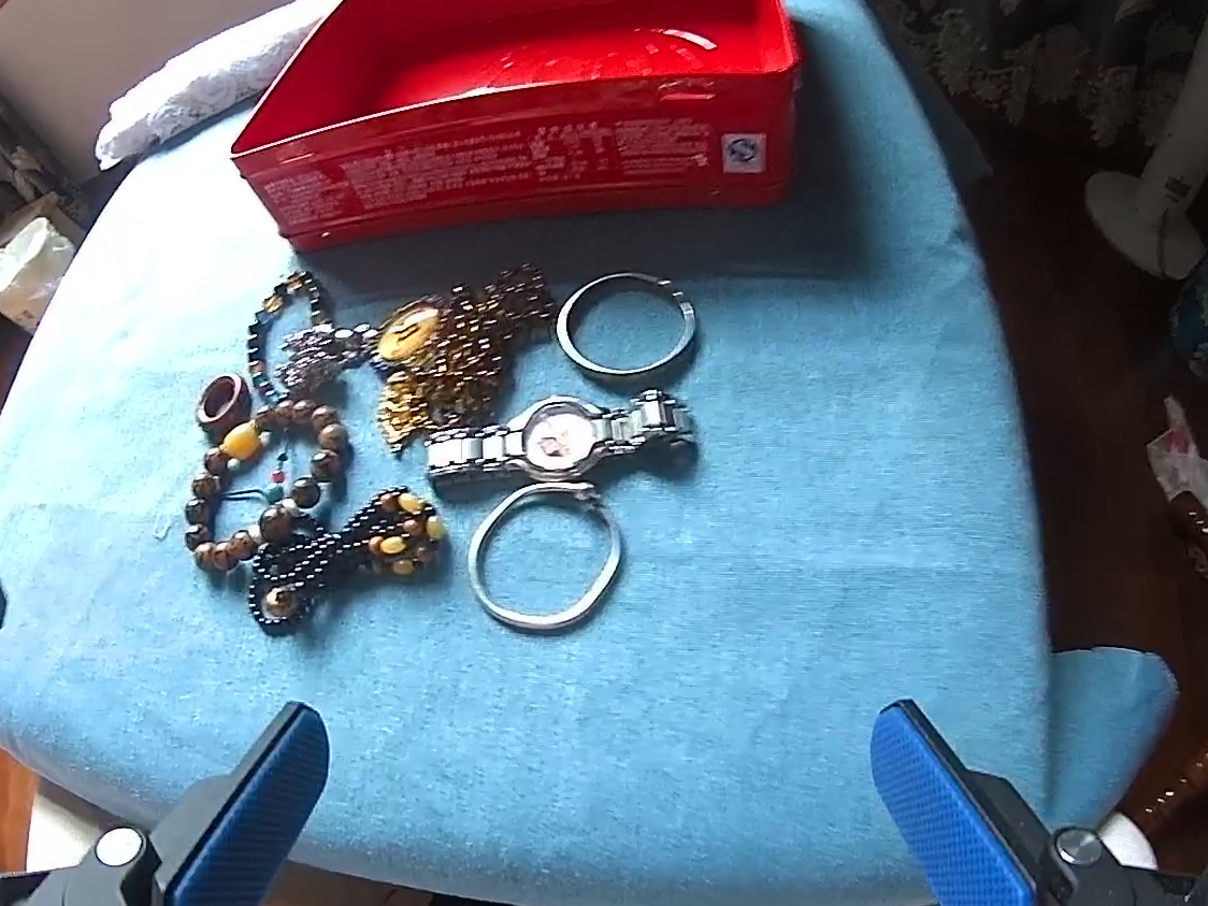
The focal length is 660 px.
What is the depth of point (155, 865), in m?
0.063
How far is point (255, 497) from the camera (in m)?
0.239
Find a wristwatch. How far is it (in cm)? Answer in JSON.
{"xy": [559, 436], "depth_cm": 21.6}
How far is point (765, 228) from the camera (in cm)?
24.4
